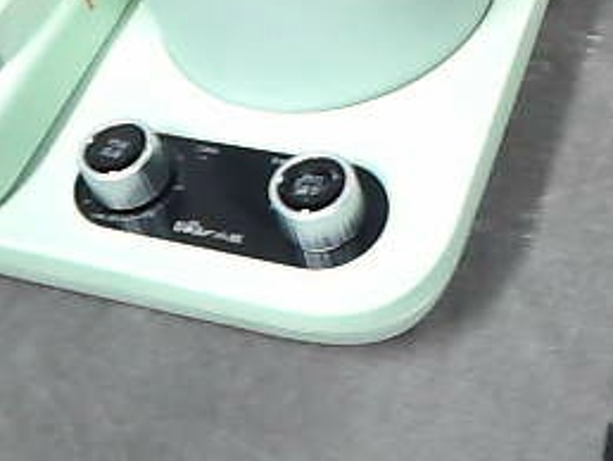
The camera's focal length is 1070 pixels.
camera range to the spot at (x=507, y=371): 41.4 centimeters
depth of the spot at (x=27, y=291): 48.6 centimeters
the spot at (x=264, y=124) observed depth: 44.2 centimeters
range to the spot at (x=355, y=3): 39.6 centimeters
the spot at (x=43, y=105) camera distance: 45.6 centimeters
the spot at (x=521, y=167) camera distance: 46.9 centimeters
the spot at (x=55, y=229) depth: 43.2 centimeters
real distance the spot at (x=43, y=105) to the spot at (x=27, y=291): 8.8 centimeters
